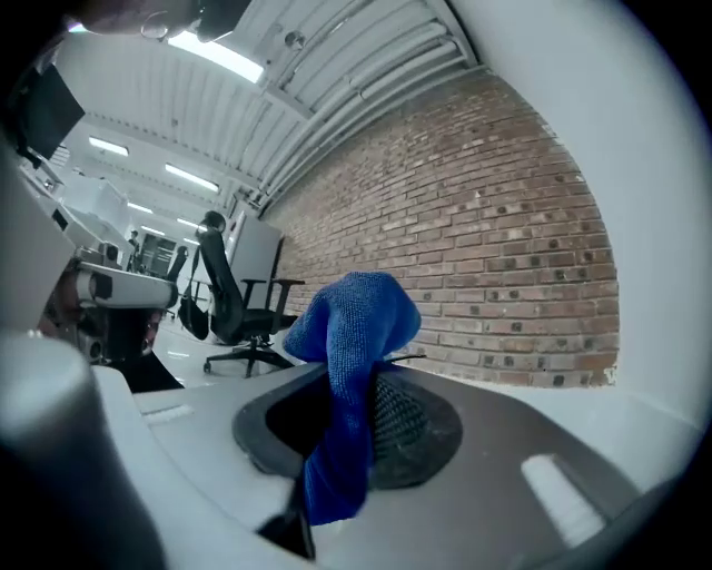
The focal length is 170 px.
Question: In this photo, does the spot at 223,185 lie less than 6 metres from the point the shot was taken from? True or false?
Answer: True

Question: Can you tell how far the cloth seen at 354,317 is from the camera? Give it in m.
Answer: 0.10

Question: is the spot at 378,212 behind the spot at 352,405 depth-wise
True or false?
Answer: True

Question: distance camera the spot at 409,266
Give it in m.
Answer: 0.80

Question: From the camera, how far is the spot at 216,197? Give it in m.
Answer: 3.19

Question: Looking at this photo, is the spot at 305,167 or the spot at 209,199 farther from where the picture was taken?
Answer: spot at 209,199

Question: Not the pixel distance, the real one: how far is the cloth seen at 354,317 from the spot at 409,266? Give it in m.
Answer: 0.76

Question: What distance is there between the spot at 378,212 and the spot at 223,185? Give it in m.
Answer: 3.81

